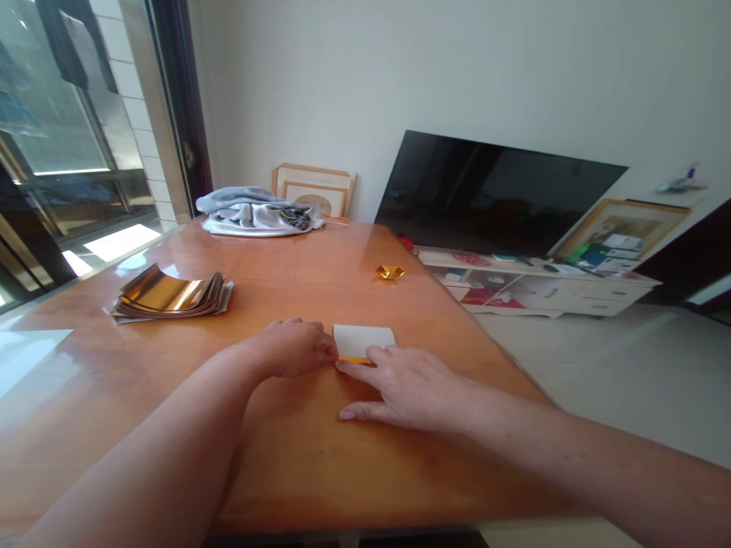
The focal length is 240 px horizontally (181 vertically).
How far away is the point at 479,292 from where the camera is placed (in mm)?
2005

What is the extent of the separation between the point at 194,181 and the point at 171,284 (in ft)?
3.63

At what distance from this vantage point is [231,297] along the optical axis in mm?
437

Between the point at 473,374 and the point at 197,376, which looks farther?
the point at 473,374

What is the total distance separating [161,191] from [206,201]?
0.62 m

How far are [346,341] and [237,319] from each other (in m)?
0.19

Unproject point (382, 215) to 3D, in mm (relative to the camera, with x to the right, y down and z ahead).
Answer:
(457, -2261, 7373)

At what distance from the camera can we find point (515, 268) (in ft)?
5.82

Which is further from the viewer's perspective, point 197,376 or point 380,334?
point 380,334

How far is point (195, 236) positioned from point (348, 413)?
1426 mm

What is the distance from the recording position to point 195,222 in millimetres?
1209

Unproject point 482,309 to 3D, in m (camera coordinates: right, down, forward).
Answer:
(0.893, 0.367, 2.029)

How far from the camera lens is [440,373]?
0.887 ft

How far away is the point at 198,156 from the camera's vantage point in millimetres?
1092

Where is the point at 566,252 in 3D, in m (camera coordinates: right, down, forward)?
(1.471, -0.206, 2.057)

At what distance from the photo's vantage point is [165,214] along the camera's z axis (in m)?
1.24

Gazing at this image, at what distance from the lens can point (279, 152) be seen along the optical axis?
1399mm

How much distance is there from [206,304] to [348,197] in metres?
1.38

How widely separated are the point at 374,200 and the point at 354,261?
2.880ft

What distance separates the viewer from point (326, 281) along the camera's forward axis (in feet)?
1.89
